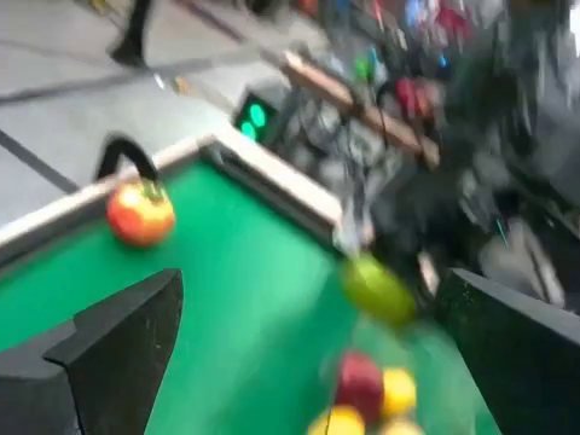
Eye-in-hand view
1. Please report the distance between the lens and the point at <11, 74>. Answer in cm. Round it. Spell it out.
two hundred nine centimetres
2. depth from camera for the point at <369, 405>
Answer in cm. Round it. Spell it out.
forty-three centimetres
3. Estimate the camera's range to the point at <186, 220>. Answer in cm. Round it. Spell it out.
fifty-eight centimetres
4. Answer this for the image: the point at <144, 127> closer to the camera than the point at <522, 355>?
no
5. Estimate the distance between the camera and the point at <108, 61>. Answer in cm. Round it. Spell it out.
two hundred seventy-five centimetres
6. What depth does the camera see the point at <388, 90> at (cm)? Round it. Spell it out.
one hundred seventy-three centimetres
